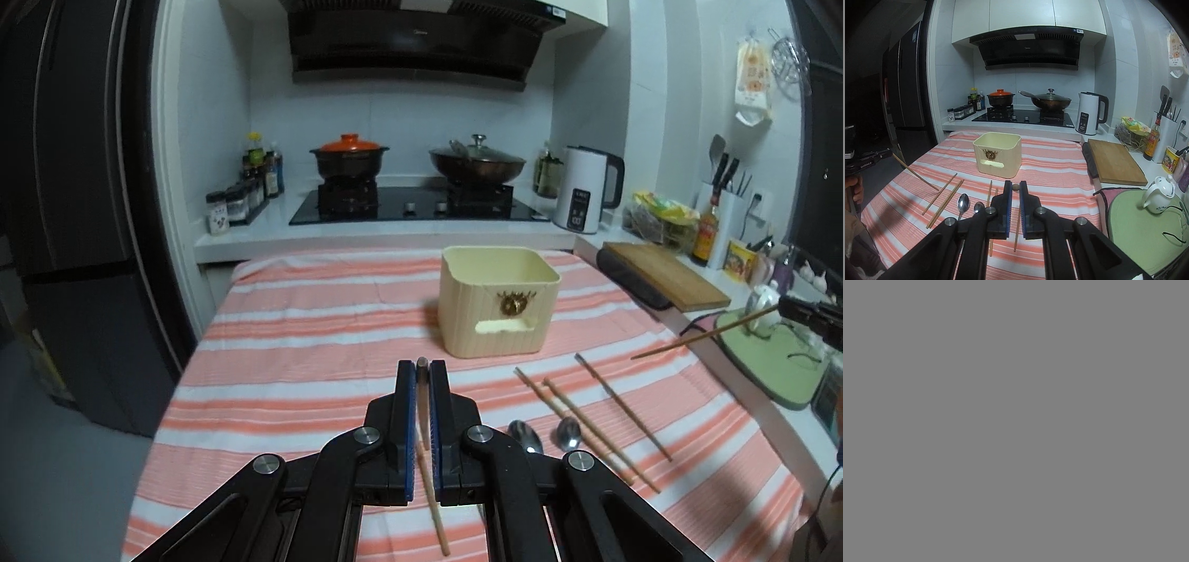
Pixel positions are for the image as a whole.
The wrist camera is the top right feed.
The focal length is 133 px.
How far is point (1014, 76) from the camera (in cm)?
116.9
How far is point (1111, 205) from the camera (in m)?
0.244
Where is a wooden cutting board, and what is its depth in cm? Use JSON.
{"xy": [1115, 161], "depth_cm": 40.0}
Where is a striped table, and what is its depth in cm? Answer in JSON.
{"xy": [1049, 163], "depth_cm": 54.8}
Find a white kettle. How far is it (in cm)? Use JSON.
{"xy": [1089, 116], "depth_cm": 63.3}
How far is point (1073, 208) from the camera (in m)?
0.335
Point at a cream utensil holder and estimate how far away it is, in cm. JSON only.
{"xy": [997, 155], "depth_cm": 43.9}
